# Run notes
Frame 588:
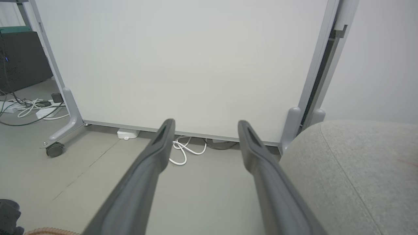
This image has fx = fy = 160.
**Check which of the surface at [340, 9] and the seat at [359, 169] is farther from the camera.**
The surface at [340, 9]

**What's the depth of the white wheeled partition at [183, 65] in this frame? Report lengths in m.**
Approximately 0.550 m

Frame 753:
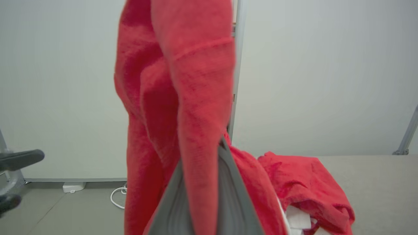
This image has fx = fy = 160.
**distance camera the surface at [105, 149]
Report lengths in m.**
Approximately 0.738 m

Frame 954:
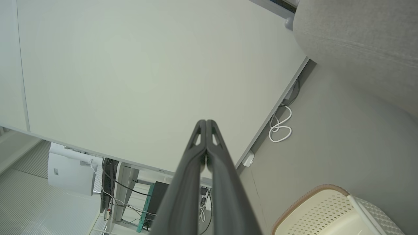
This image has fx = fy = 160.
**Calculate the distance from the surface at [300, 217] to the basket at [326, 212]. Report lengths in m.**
Approximately 0.071 m

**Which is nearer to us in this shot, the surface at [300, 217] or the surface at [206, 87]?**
The surface at [300, 217]

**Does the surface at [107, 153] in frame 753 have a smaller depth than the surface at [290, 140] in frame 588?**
No

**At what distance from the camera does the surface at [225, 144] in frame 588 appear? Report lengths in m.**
Approximately 0.732 m

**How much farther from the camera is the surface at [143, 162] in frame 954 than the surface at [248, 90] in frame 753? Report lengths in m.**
0.238 m

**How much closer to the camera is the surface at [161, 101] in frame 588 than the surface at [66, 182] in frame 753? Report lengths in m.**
0.151 m

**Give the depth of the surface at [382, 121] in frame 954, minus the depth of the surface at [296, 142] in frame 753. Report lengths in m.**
-0.425 m

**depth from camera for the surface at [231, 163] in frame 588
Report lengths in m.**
Approximately 0.650 m

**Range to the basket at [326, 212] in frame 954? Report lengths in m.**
Approximately 0.419 m

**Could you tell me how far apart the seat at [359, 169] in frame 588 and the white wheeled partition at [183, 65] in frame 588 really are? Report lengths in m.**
Approximately 0.514 m

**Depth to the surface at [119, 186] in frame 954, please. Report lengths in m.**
Approximately 1.188 m

